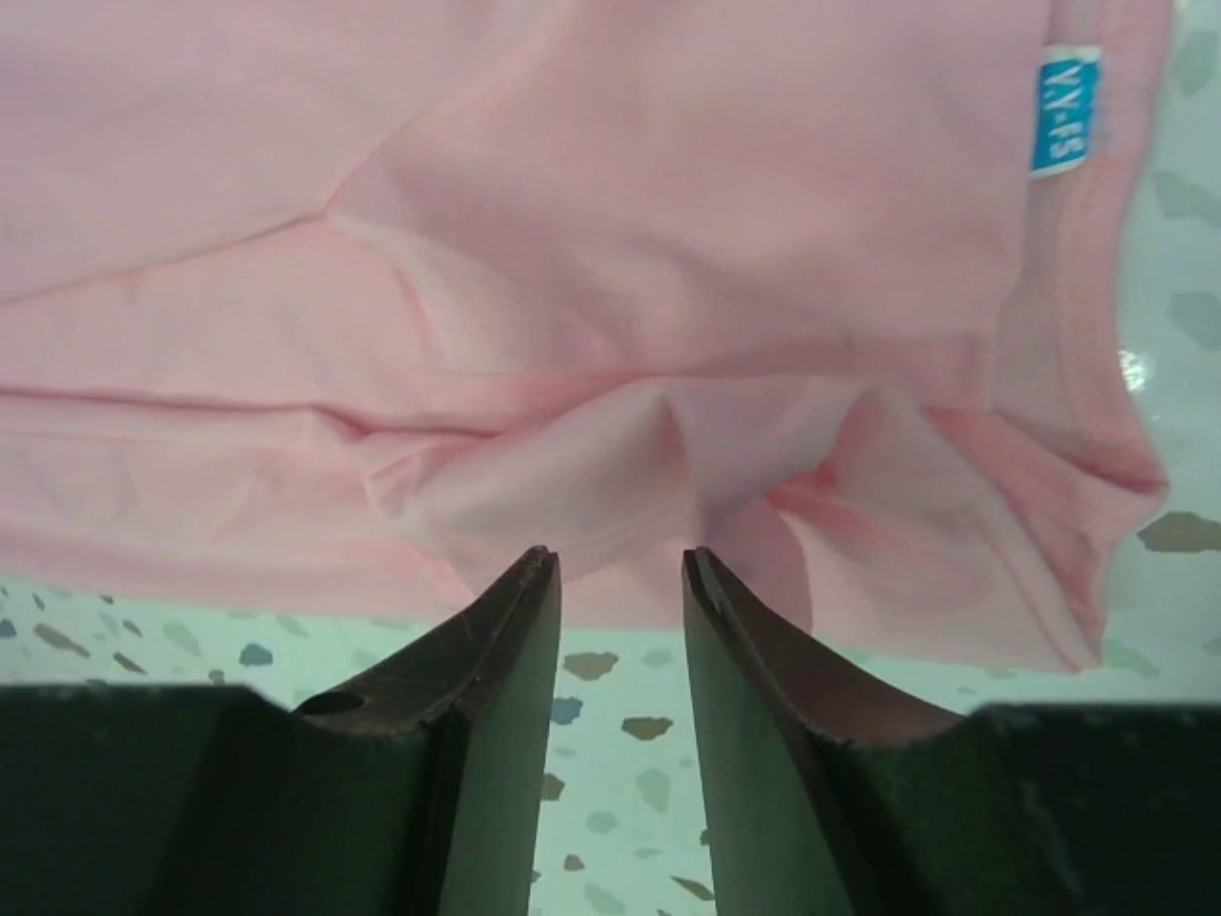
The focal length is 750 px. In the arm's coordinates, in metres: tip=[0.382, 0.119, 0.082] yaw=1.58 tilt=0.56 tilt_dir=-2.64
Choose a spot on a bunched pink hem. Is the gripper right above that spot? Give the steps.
Bunched pink hem: at (630, 458)
Spot straight below the gripper: (677, 466)
Error right in the image ≈ -0.012 m
Error up in the image ≈ 0.002 m
Image right, in the arm's axes = (cos(yaw), sin(yaw)) = (cos(1.58), sin(1.58)) = (-0.009, 1.000)
Image up, in the arm's axes = (-sin(yaw), cos(yaw)) = (-1.000, -0.009)
Move = error right × image right + error up × image up = -0.012 × (-0.009, 1.000) + 0.002 × (-1.000, -0.009) = (-0.002, -0.012) m
Target = tip + move = (0.382, 0.119) + (-0.002, -0.012) = (0.380, 0.107) m
Length of the move = √((-0.002)² + (-0.012)²) = 0.012 m
Lined up (within 0.02 m)? 0.012 < 0.02, so yes
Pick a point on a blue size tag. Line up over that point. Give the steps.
Blue size tag: at (1071, 109)
Spot straight below the gripper: (677, 466)
Error right in the image ≈ 0.080 m
Error up in the image ≈ 0.083 m
Image right, in the arm's axes = (cos(yaw), sin(yaw)) = (cos(1.58), sin(1.58)) = (-0.009, 1.000)
Image up, in the arm's axes = (-sin(yaw), cos(yaw)) = (-1.000, -0.009)
Move = error right × image right + error up × image up = 0.080 × (-0.009, 1.000) + 0.083 × (-1.000, -0.009) = (-0.084, 0.079) m
Target = tip + move = (0.382, 0.119) + (-0.084, 0.079) = (0.298, 0.198) m
Length of the move = √((-0.084)² + 0.079²) = 0.115 m
Lined up before moving (within 0.02 m)? 0.115 ≥ 0.02, so no
